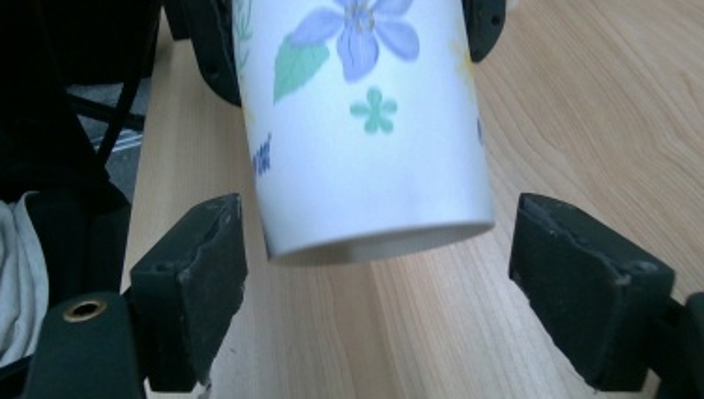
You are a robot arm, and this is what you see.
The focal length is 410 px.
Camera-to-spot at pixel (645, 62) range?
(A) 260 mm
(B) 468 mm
A
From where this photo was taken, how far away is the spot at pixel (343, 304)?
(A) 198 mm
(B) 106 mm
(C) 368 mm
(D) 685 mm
A
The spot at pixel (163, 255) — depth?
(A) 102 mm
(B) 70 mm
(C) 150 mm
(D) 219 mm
B
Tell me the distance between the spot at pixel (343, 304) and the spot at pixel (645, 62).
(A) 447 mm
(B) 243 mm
B
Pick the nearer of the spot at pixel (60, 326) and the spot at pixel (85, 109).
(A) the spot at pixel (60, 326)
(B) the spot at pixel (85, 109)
A
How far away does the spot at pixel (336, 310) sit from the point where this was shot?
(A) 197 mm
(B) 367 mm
A
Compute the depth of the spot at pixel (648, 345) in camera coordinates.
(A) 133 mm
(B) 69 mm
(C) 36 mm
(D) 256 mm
B
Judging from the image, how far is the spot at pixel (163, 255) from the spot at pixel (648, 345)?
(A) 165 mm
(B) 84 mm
B
